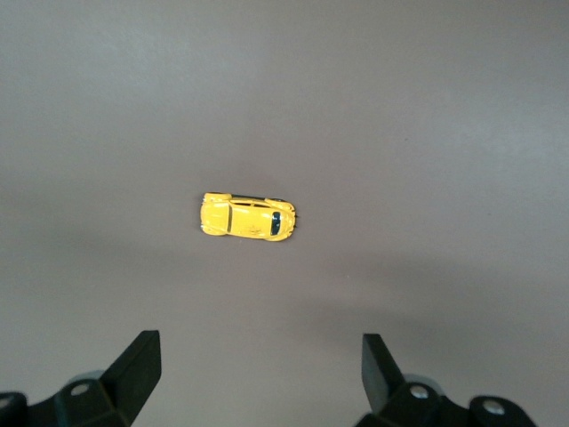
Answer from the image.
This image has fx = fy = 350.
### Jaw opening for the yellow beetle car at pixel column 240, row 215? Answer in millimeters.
Around 45 millimeters, I'd say.

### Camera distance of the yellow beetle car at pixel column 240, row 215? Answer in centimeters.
About 36.9 centimeters.

